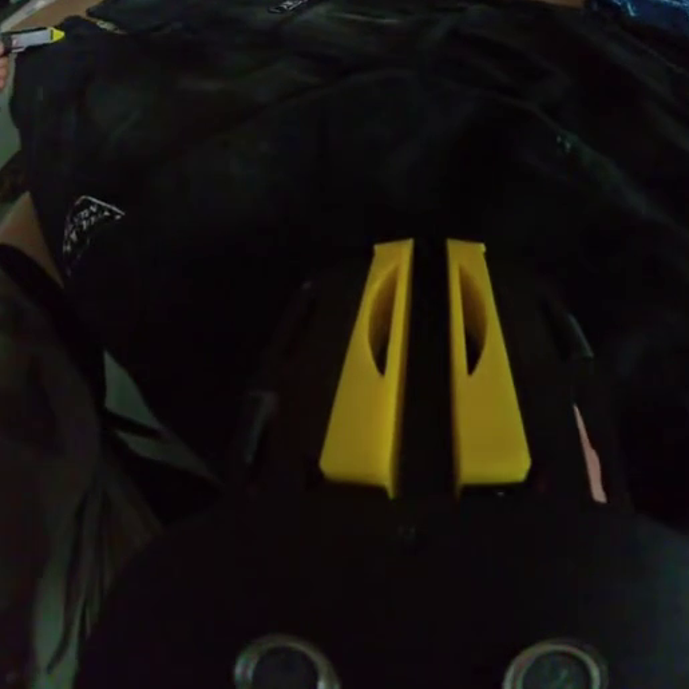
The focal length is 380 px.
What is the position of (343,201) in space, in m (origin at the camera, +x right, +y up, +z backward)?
(-0.003, 0.079, -0.204)

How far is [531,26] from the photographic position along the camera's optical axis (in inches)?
10.65

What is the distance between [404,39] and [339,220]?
0.25 metres

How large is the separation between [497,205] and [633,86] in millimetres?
233

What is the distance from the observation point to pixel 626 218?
150 mm

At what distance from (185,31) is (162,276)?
421 millimetres

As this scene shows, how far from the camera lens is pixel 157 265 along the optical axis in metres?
0.23

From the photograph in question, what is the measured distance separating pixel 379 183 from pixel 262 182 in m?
0.07

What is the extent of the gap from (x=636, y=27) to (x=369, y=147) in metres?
0.40

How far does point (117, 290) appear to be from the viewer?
0.23 meters

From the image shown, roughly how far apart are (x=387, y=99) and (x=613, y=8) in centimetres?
38.0

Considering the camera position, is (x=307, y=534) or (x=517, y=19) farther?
(x=517, y=19)

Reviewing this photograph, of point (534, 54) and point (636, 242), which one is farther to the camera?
point (534, 54)

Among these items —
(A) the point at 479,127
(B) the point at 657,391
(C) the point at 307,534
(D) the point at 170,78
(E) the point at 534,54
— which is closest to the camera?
(C) the point at 307,534

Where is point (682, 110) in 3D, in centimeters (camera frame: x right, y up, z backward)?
(28.7, 18.8, -19.3)

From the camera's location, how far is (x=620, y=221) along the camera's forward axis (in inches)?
5.95

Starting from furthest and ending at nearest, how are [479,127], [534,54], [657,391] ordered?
[534,54], [479,127], [657,391]

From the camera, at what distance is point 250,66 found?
1.036 feet

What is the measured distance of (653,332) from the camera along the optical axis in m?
0.14

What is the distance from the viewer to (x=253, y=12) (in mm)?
382

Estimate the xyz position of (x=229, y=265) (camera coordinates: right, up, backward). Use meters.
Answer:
(-0.067, 0.042, -0.213)

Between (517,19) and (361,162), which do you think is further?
(517,19)

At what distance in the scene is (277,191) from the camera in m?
0.21
